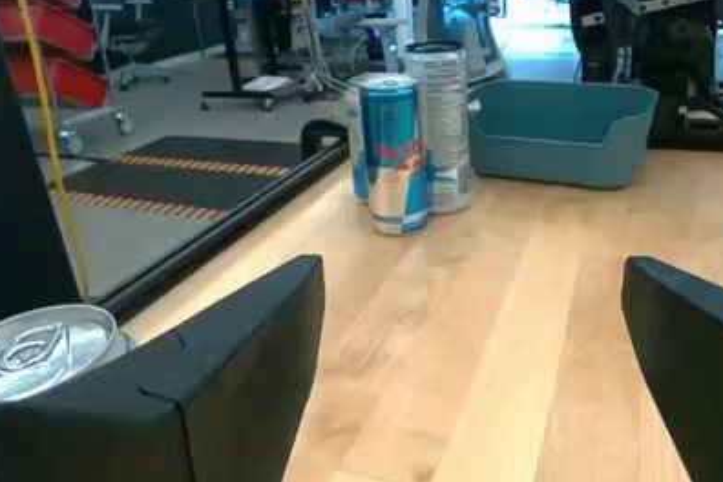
**Question:** How far back from the lens is the blue can near (387, 90), in m? Roughly is fine.
**Answer:** Somewhere near 0.53 meters.

**Question:** To grasp the blue can near (387, 90), what opening width is needed, in m? Roughly is fine.
**Answer:** Around 0.05 meters, I'd say.

**Question:** Looking at this picture, how long is the blue can near (387, 90), in m? Roughly is fine.
**Answer:** Estimated 0.15 meters.

